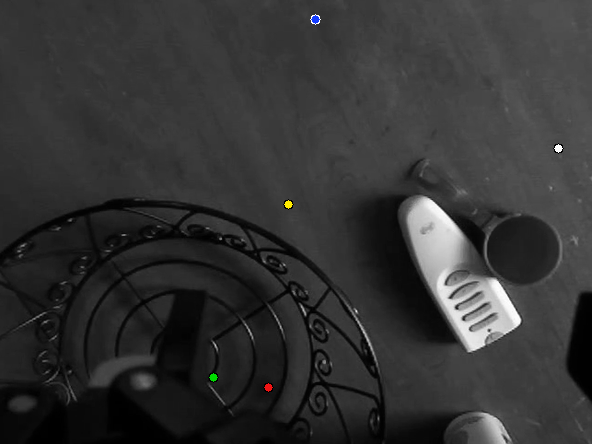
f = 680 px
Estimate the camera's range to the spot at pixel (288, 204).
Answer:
Looks like 52.4 cm.
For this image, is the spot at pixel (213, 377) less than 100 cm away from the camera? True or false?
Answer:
True.
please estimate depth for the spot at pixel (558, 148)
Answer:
The spot at pixel (558, 148) sits about 51.3 cm away.
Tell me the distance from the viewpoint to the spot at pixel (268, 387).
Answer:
Estimated at 55.2 cm.
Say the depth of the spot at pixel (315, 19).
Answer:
Approximately 49.2 cm.
